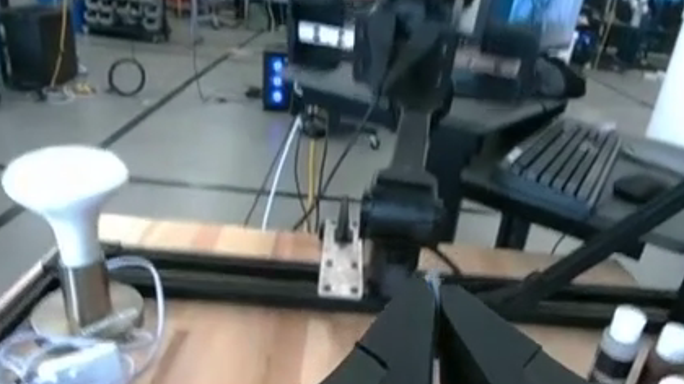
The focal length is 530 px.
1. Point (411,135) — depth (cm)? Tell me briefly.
The range from the camera to point (411,135) is 62.3 centimeters.
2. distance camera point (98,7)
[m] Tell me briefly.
Point (98,7) is at a depth of 5.056 meters.
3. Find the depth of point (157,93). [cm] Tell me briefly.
Point (157,93) sits 413.6 centimeters from the camera.
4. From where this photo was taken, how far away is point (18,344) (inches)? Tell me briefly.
Point (18,344) is at a depth of 18.4 inches.
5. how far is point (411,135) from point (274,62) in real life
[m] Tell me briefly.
The distance from point (274,62) to point (411,135) is 3.452 meters.
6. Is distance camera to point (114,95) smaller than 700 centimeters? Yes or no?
yes
